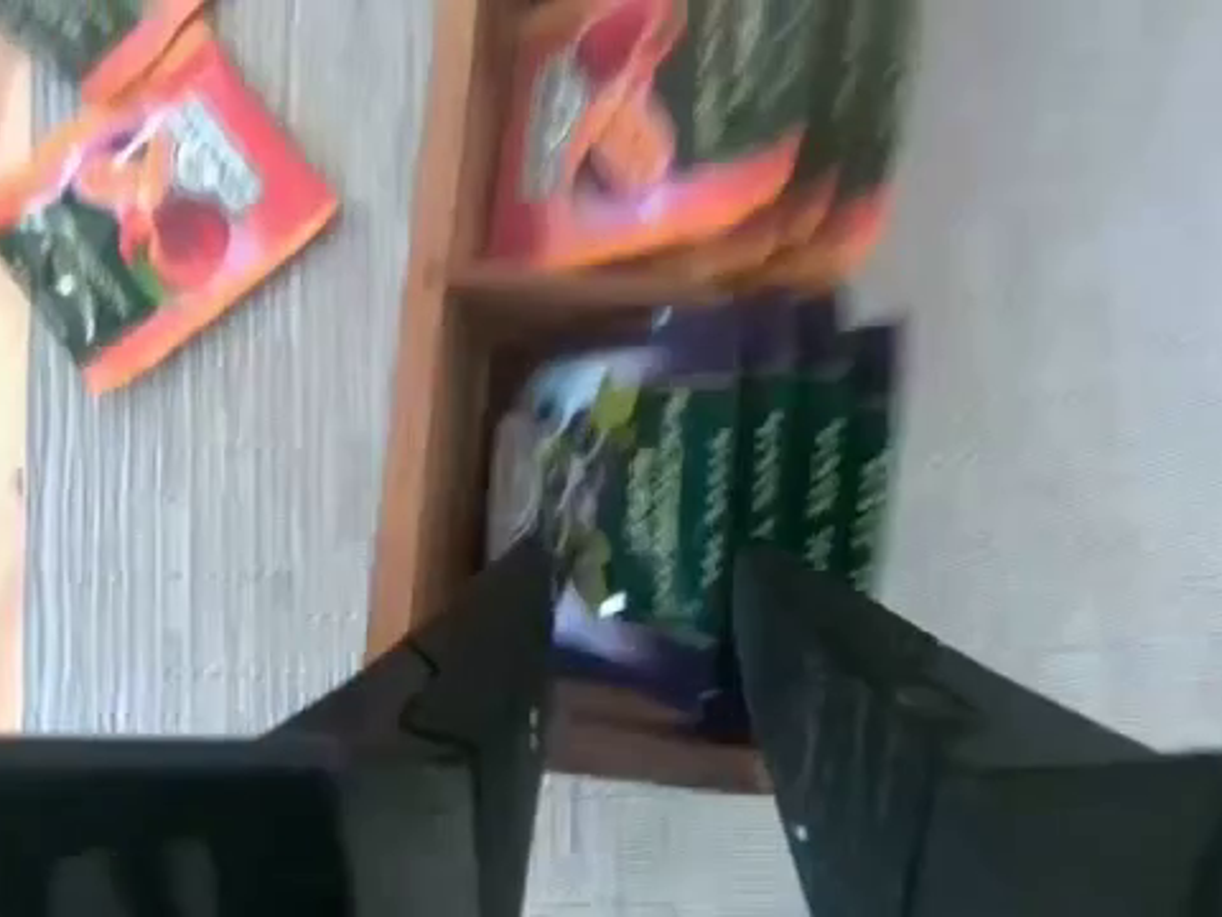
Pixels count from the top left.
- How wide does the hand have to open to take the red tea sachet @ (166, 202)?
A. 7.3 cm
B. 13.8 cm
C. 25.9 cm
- A
